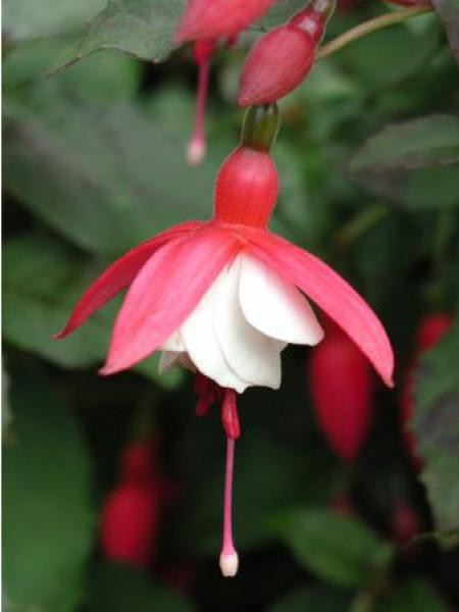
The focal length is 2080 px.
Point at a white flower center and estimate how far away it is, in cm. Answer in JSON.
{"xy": [243, 326], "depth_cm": 35.5}
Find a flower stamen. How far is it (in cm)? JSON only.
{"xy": [231, 444], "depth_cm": 35.9}
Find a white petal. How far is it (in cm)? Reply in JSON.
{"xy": [245, 338], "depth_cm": 35.6}
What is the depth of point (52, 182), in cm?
50.3
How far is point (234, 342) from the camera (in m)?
0.353
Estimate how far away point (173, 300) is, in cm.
34.1
